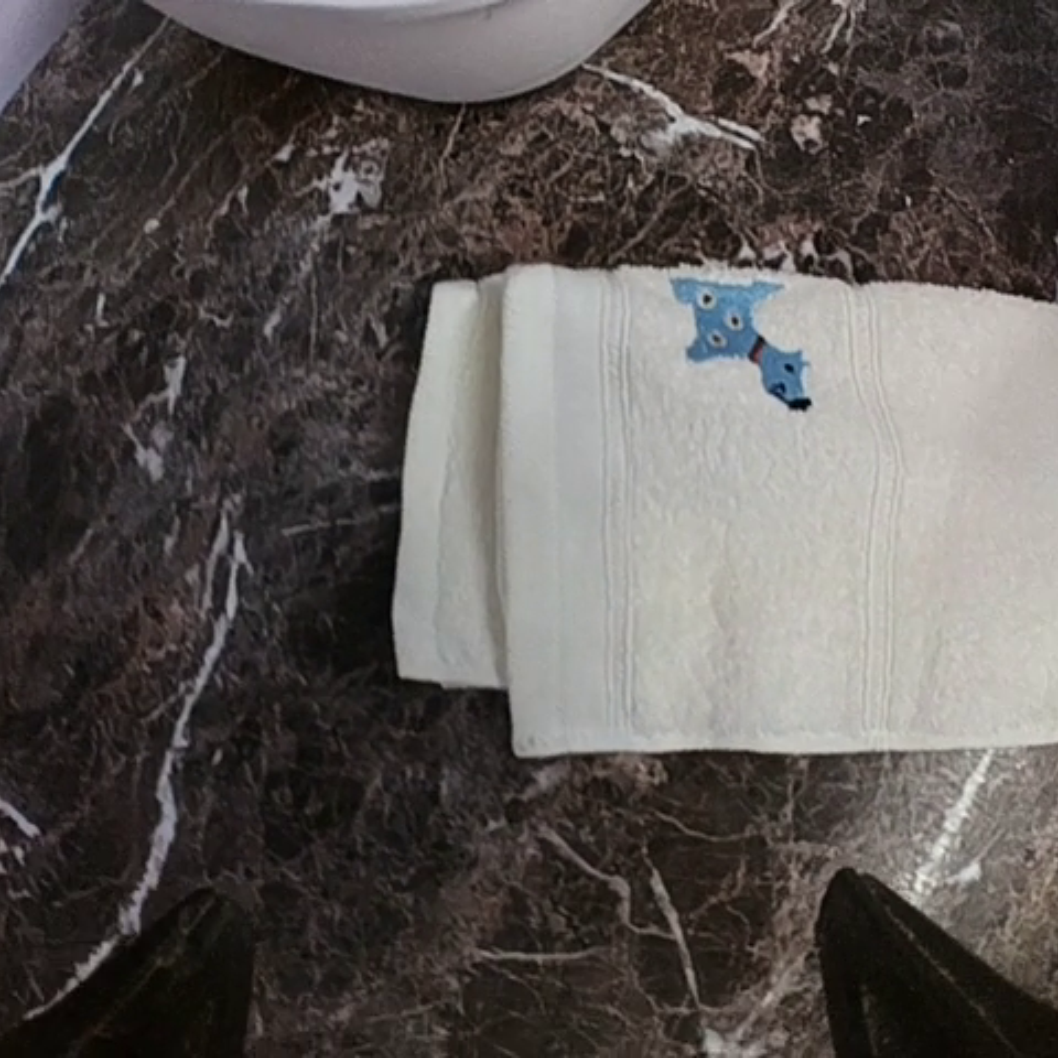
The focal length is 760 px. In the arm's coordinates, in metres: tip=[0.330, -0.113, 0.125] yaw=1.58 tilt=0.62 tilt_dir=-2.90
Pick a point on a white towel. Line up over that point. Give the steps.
White towel: pixel (726, 508)
Where the gripper would land: (599, 799)
Offset right in the picture ≈ 0.036 m
Offset up in the picture ≈ 0.076 m
Picture right, in the arm's axes = (cos(yaw), sin(yaw)) = (cos(1.58), sin(1.58)) = (-0.009, 1.000)
Picture up, in the arm's axes = (-sin(yaw), cos(yaw)) = (-1.000, -0.009)
Move = offset right · picture right + offset up · picture up = 0.036 · (-0.009, 1.000) + 0.076 · (-1.000, -0.009) = (-0.076, 0.035) m
Goal = tip + move = (0.330, -0.113) + (-0.076, 0.035) = (0.254, -0.078) m
Distance to move = √((-0.076)² + 0.035²) = 0.084 m
Lined up before moving (within 0.02 m)? 0.084 ≥ 0.02, so no
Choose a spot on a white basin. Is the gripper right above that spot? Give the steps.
White basin: pixel (428, 49)
Where the gripper would land: (599, 799)
Offset right in the picture ≈ -0.037 m
Offset up in the picture ≈ 0.212 m
Picture right, in the arm's axes = (cos(yaw), sin(yaw)) = (cos(1.58), sin(1.58)) = (-0.009, 1.000)
Picture up, in the arm's axes = (-sin(yaw), cos(yaw)) = (-1.000, -0.009)
Move = offset right · picture right + offset up · picture up = -0.037 · (-0.009, 1.000) + 0.212 · (-1.000, -0.009) = (-0.212, -0.039) m
Goal = tip + move = (0.330, -0.113) + (-0.212, -0.039) = (0.118, -0.152) m
Distance to move = √((-0.212)² + (-0.039)²) = 0.216 m
Lined up (within 0.02 m)? 0.216 ≥ 0.02, so no
